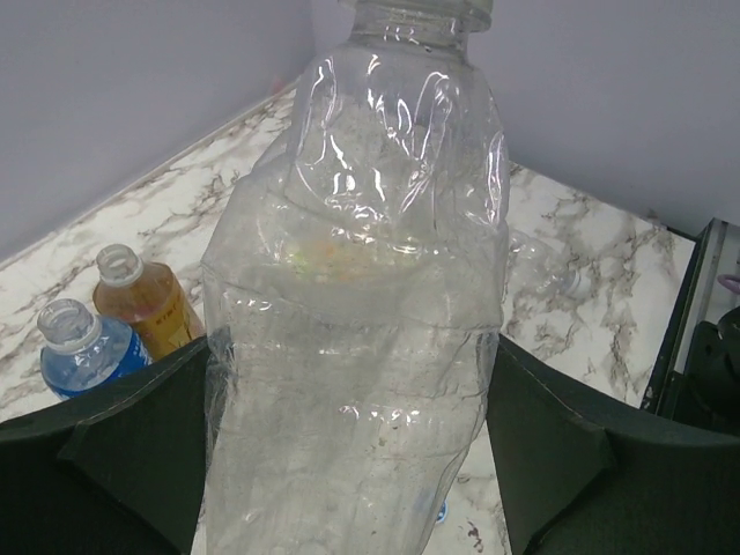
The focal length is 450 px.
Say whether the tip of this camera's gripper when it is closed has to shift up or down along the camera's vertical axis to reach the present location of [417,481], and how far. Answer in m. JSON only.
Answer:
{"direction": "down", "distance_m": 0.043}

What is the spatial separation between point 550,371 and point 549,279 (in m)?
0.51

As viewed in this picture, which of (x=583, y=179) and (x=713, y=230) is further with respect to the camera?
(x=583, y=179)

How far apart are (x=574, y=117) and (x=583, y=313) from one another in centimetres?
31.8

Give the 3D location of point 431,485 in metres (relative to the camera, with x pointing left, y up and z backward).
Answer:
(-0.018, -0.064, -0.142)

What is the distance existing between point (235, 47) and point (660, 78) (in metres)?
0.62

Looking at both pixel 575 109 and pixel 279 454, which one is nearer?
pixel 279 454

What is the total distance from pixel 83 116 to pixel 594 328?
688 millimetres

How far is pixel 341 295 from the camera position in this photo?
138 mm

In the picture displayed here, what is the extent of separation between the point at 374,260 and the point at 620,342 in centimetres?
49.6

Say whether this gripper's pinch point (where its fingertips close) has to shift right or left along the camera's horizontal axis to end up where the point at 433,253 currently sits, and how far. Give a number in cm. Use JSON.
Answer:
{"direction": "right", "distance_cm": 2.6}

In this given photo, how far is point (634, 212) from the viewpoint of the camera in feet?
2.38

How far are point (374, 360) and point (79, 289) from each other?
0.54 m

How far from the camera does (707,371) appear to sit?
1.564 feet

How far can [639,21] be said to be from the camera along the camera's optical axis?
1.848 ft

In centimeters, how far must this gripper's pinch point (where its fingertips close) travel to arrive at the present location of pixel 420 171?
6.1

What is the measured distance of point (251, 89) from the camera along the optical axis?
2.582 feet

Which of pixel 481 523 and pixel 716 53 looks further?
pixel 716 53

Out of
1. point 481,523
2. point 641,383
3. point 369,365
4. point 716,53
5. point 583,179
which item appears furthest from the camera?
point 583,179

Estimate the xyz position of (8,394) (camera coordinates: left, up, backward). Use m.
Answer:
(0.373, -0.114, -0.458)

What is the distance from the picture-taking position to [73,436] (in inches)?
2.77

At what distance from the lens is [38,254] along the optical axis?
22.46 inches

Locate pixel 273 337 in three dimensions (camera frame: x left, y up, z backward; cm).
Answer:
(3.0, -1.6, -13.3)

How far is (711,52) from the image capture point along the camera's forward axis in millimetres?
545

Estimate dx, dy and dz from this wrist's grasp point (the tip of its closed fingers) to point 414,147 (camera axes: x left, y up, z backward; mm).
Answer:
(-20, 64, -3)

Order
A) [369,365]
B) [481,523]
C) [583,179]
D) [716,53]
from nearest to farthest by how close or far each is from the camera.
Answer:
[369,365] < [481,523] < [716,53] < [583,179]

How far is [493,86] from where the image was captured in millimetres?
720
